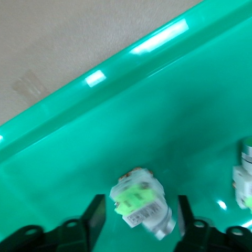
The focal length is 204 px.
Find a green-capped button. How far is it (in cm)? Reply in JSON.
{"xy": [142, 205], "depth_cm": 16.9}
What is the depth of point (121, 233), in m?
0.219
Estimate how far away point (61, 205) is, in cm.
20.2
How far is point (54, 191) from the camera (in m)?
0.197
